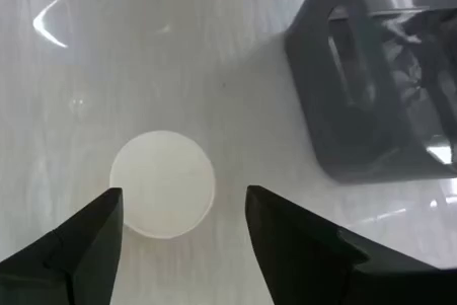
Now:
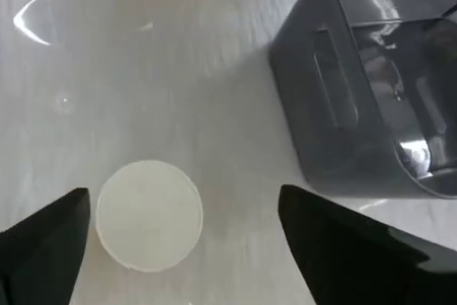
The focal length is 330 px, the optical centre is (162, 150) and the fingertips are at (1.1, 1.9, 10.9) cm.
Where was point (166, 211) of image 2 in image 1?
[180, 179]
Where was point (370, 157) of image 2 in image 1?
[389, 137]
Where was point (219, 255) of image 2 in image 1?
[231, 235]
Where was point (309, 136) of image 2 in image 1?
[325, 121]
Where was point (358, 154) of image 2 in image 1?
[378, 134]
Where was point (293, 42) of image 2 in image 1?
[309, 25]
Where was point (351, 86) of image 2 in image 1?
[369, 69]
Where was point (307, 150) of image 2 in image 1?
[323, 135]
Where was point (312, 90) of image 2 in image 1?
[328, 74]
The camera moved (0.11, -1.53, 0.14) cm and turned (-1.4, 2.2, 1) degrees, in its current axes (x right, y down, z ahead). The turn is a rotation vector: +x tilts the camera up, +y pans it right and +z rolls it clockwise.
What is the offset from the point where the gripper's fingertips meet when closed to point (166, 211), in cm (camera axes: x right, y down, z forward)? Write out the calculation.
In image 1: (180, 179)
Lens distortion: small
Corrected for the turn = (180, 179) rotated by (1.4, -2.2, -1) degrees = (168, 171)
Shift in y = 171 - 211 = -40 px
Pixels from centre = 171 - 150 = 21 px
Depth = (focal length × move down - pixels from centre × move ahead) / shift = (330 × (-1.53) - 21 × 0.14) / (-40) = (-504.9 - 2.94) / (-40) = -507.84 / (-40) = 12.7 cm
Right of the camera = (x - centre x) × depth / focal length = (166 - 162) × 12.7 / 330 = 0.2 cm
Down from the camera = (y - centre y) × depth / focal length = (211 - 150) × 12.7 / 330 = 2.3 cm
Offset = (right, down, depth) - fingertips = (0.2, 2.3, 12.7) - (1.1, 1.9, 10.9) = (-0.9, 0.4, 1.8) cm
Between the fingers? maybe
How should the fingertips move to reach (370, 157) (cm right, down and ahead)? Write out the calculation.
In image 1: (389, 137)
Lens distortion: small
Corrected for the turn = (389, 137) rotated by (1.4, -2.2, -1) degrees = (371, 126)
Shift in y = 126 - 157 = -31 px
Pixels from centre = 126 - 150 = -24 px
Depth = (focal length × move down - pixels from centre × move ahead) / shift = (330 × (-1.53) - (-24) × 0.14) / (-31) = (-504.9 - (-3.36)) / (-31) = -501.54 / (-31) = 16.2 cm
Right of the camera = (x - centre x) × depth / focal length = (370 - 162) × 16.2 / 330 = 10.2 cm
Down from the camera = (y - centre y) × depth / focal length = (157 - 150) × 16.2 / 330 = 0.3 cm
Offset = (right, down, depth) - fingertips = (10.2, 0.3, 16.2) - (1.1, 1.9, 10.9) = (9.1, -1.6, 5.3) cm
Between the fingers? no
